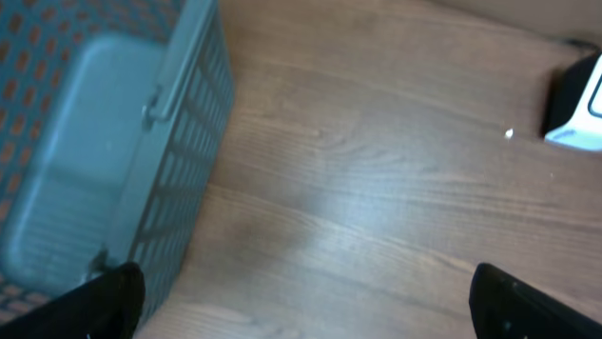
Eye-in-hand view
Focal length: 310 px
3D distance between the spot at (113,262) and the spot at (348,21) (centimetres): 45.9
the spot at (113,262) depth (centimetres): 17.5
estimated depth of the spot at (550,228) (centimetres): 46.1
the spot at (41,109) observed depth (centimetres): 42.2
